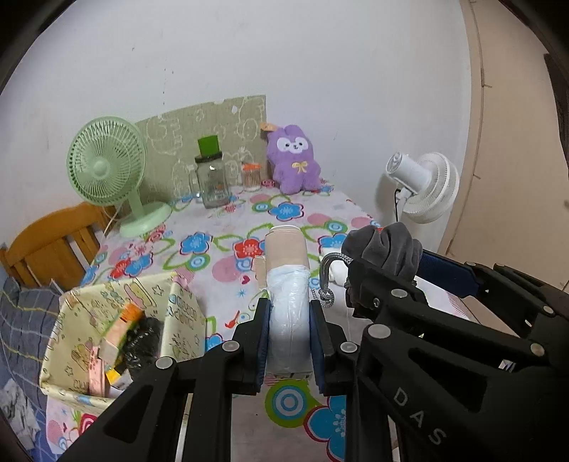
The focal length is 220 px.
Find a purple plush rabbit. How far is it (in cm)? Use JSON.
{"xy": [294, 160], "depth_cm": 56.2}
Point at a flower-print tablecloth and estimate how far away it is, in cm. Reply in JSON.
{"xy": [227, 227], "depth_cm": 47.2}
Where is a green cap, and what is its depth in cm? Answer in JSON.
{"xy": [208, 145], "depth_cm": 46.9}
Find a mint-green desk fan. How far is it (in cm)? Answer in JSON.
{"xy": [106, 170], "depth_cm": 32.7}
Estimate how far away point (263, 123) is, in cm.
58.3
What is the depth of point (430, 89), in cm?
60.6
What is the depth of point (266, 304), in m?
0.11
